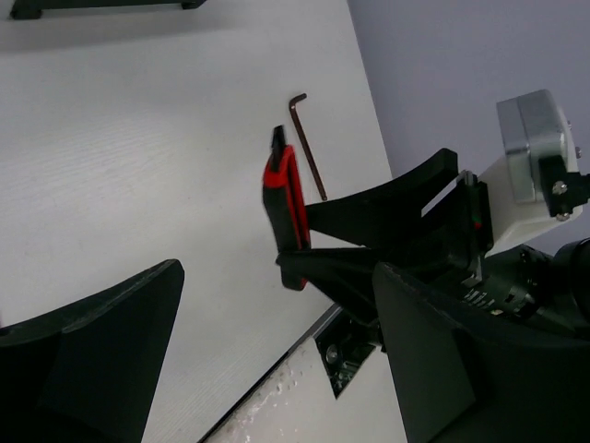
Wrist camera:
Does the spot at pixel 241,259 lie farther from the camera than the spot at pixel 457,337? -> yes
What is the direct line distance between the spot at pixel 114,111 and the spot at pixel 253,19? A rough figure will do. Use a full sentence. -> A string stretched from the spot at pixel 114,111 to the spot at pixel 253,19 would measure 239 millimeters.
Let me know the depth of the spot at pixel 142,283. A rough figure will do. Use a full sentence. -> The distance from the camera to the spot at pixel 142,283 is 114 millimeters.
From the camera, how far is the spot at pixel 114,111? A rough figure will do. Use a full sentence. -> In camera coordinates, the spot at pixel 114,111 has a depth of 340 millimeters.
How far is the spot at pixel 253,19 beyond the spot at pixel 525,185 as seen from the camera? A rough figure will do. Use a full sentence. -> Measured from the camera, the spot at pixel 253,19 sits behind the spot at pixel 525,185 by 306 millimeters.
